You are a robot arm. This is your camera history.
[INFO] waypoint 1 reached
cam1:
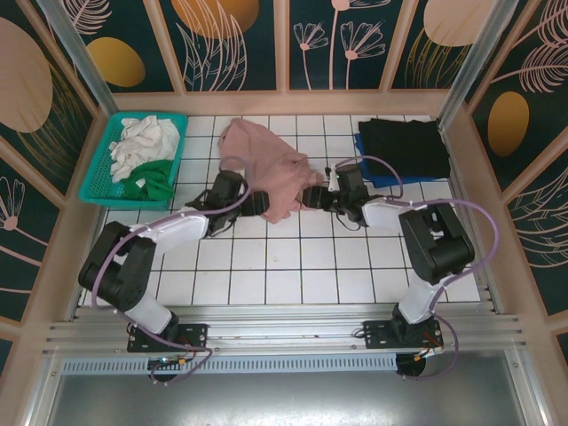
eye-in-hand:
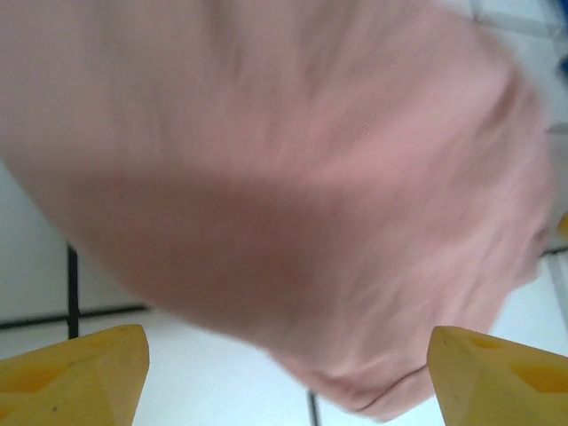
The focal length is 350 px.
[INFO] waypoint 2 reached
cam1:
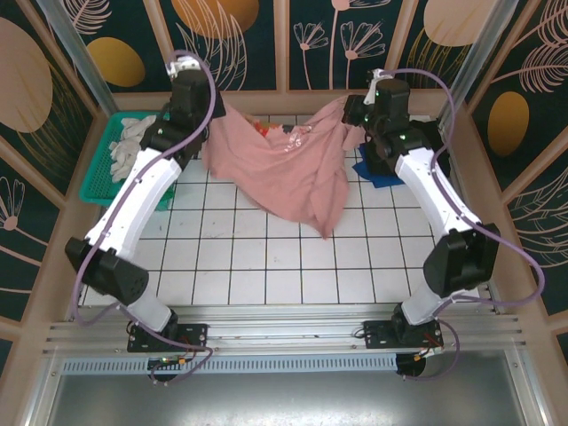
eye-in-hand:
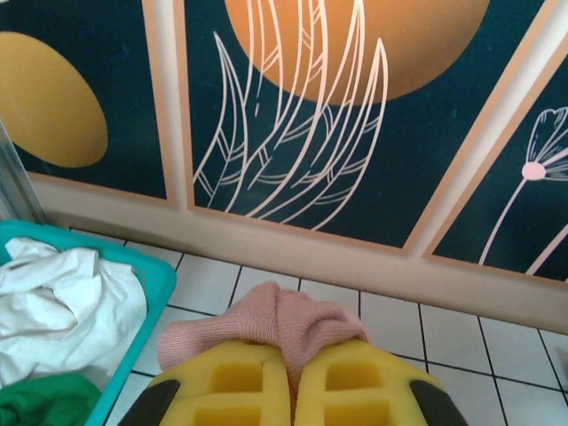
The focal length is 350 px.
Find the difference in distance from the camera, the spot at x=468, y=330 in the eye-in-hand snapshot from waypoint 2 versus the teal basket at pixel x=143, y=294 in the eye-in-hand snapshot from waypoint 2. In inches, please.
4
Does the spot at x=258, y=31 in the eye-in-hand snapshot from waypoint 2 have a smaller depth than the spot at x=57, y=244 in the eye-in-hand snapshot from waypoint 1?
no
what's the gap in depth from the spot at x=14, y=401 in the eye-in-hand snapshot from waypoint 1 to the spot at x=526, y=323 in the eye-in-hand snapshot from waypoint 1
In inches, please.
7
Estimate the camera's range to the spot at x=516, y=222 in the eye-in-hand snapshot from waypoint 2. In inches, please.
17
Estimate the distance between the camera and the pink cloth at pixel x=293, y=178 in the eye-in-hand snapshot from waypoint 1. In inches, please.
7
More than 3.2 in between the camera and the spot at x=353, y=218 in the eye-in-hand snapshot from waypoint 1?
yes
